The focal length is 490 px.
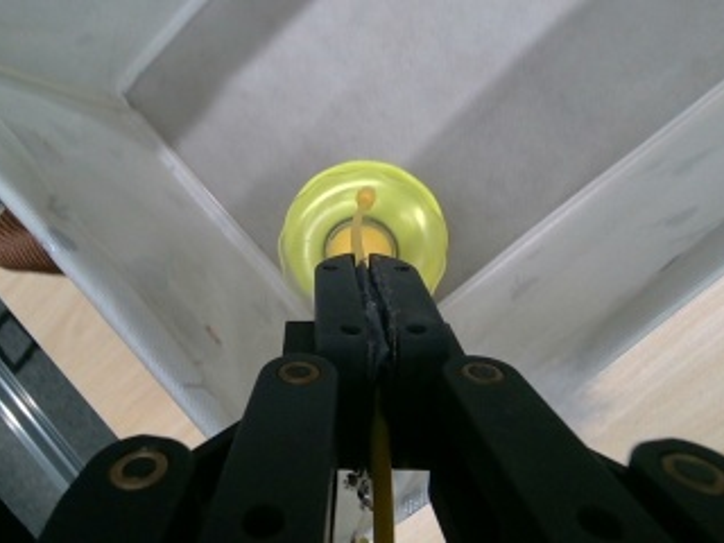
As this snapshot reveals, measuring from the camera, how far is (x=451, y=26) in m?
0.32

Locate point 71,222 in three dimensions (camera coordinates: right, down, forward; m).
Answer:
(-0.108, -0.018, 0.174)

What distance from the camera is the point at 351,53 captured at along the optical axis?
0.32 m

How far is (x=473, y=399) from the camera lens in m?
0.07

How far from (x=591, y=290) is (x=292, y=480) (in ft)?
0.54

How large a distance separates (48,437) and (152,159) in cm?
105.2

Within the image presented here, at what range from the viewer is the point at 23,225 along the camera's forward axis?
0.16 metres

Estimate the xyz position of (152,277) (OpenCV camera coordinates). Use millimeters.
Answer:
(-88, 2, 199)

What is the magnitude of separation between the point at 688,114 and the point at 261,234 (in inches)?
10.95

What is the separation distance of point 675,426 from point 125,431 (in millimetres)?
394

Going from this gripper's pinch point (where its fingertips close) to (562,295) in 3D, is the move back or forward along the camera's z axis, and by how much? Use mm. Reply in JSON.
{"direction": "forward", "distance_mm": 97}

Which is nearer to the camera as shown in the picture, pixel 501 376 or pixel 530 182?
pixel 501 376

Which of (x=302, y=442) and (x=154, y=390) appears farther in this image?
(x=154, y=390)

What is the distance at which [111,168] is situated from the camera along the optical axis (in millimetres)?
251

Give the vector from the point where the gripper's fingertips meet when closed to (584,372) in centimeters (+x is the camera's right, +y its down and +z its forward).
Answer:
(5.9, 1.9, 2.2)

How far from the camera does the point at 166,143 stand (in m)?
0.34

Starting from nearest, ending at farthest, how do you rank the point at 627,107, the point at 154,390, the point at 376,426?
the point at 376,426 → the point at 627,107 → the point at 154,390

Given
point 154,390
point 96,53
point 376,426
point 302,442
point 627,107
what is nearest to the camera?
point 302,442

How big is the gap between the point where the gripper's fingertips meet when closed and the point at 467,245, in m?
0.23

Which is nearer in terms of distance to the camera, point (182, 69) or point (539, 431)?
point (539, 431)

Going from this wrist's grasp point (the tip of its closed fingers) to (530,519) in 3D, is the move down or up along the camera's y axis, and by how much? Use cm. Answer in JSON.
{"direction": "down", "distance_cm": 1.7}

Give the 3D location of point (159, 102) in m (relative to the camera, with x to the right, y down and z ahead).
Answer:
(-0.144, -0.120, 0.338)

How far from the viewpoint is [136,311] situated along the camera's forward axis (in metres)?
0.17

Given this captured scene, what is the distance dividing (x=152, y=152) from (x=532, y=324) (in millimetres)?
271

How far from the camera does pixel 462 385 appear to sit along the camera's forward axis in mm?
73

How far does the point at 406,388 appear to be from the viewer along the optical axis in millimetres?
86

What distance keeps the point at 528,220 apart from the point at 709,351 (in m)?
0.14
